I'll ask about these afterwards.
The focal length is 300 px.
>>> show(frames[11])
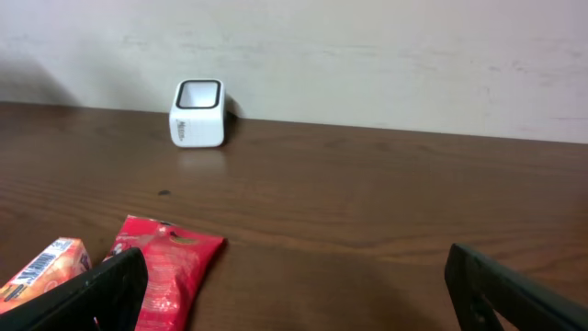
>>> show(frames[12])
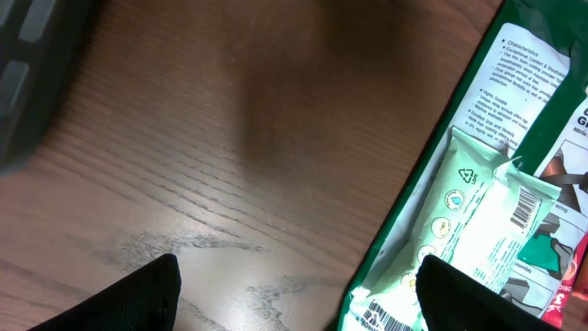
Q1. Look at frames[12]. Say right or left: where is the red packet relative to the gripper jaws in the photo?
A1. right

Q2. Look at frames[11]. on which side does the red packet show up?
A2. left

